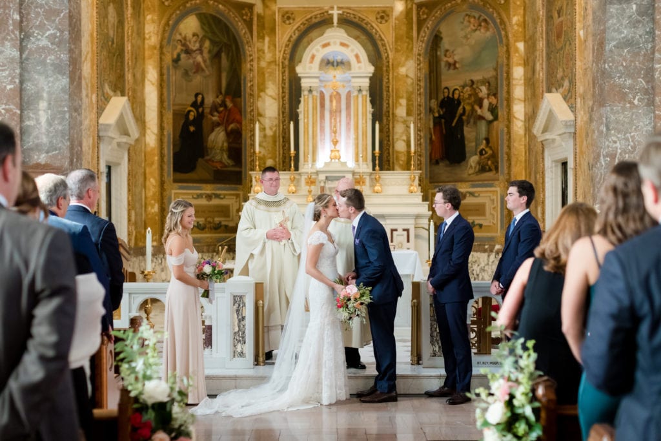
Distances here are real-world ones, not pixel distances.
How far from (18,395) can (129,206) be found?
10.9 metres

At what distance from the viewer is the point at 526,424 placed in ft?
11.4

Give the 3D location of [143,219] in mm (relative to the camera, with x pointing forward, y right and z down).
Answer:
(13914, -3328, -23)

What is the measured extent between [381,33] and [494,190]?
159 inches

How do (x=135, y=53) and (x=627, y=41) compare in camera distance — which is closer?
(x=627, y=41)

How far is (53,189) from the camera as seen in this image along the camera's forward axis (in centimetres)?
452

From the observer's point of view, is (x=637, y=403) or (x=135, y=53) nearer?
(x=637, y=403)

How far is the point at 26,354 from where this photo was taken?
8.11ft

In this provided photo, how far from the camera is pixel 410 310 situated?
1039 centimetres

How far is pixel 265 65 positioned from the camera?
52.0ft

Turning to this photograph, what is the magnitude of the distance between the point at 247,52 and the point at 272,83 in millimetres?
798

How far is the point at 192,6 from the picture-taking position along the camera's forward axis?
1460 centimetres

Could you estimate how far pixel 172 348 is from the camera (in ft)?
21.2

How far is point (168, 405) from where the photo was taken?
11.9 ft

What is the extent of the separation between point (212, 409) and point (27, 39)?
4827 mm

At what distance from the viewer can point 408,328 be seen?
10.4 metres

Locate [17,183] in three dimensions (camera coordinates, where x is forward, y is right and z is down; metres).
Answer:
(2.72, -1.09, -0.13)

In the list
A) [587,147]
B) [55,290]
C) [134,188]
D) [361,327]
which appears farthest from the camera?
[134,188]

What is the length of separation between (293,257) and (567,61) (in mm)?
5306

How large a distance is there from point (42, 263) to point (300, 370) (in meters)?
4.47

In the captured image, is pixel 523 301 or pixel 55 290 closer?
pixel 55 290

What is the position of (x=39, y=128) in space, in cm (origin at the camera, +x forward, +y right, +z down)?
(869, -324, -103)

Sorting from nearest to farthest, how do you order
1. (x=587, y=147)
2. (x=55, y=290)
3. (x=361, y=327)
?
(x=55, y=290), (x=361, y=327), (x=587, y=147)
